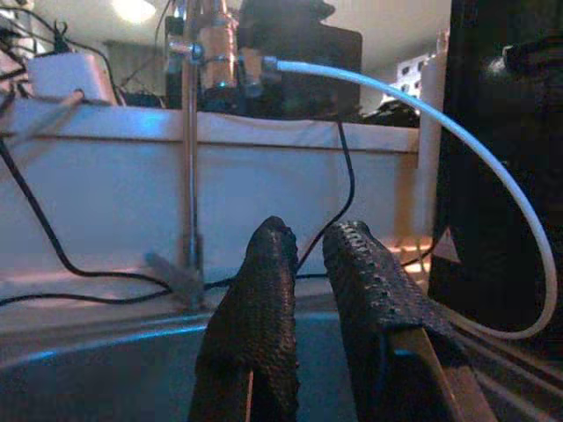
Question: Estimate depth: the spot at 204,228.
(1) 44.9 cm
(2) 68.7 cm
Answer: 1

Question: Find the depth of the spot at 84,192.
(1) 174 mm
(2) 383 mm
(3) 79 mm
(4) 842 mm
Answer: 2

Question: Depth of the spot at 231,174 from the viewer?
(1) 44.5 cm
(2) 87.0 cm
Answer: 1

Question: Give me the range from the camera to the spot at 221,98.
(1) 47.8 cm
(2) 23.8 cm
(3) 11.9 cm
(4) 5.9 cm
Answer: 2

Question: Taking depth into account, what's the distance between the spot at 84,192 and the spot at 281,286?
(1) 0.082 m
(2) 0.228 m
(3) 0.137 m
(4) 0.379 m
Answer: 4

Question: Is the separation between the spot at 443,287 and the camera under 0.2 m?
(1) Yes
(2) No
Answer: 2

